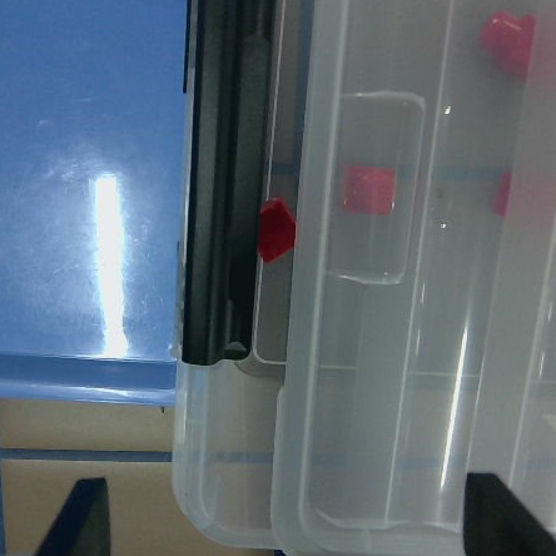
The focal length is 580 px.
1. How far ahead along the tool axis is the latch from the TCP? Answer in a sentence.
That'd be 99mm.
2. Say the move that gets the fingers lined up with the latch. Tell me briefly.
About 19mm left and 96mm up.
